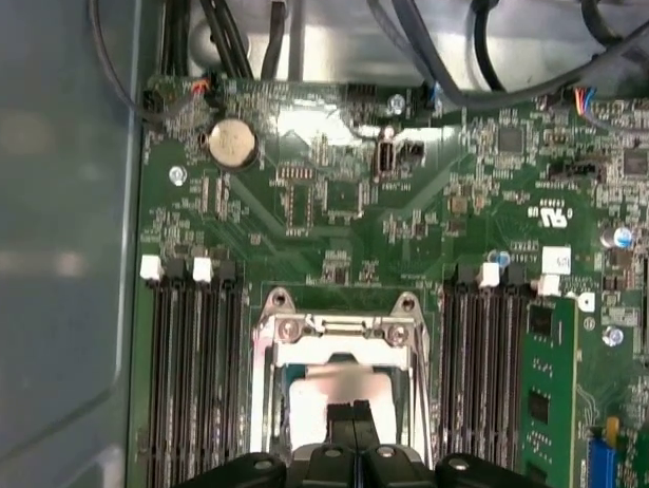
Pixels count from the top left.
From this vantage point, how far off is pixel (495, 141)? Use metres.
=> 0.187 m.
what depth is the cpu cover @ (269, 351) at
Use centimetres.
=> 17.6 cm.
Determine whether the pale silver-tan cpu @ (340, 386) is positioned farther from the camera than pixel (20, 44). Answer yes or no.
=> Yes.
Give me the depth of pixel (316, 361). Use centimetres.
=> 17.3 cm.
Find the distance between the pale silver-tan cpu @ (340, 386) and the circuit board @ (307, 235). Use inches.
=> 2.5 in.
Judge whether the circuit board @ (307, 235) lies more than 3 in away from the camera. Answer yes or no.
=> Yes.
